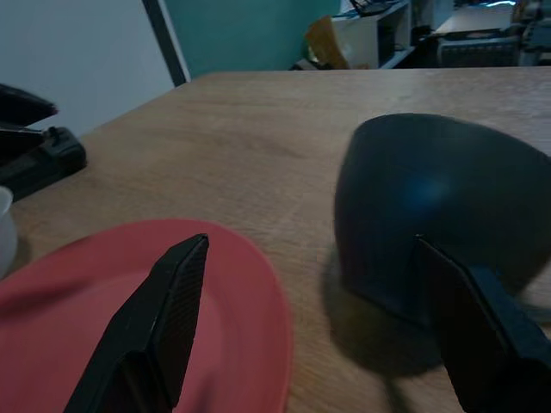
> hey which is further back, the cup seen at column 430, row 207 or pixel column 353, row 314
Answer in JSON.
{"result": "pixel column 353, row 314"}
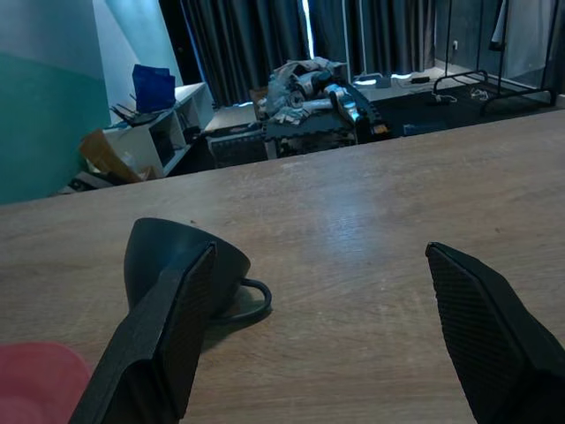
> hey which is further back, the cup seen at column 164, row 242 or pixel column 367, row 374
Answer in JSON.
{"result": "cup seen at column 164, row 242"}
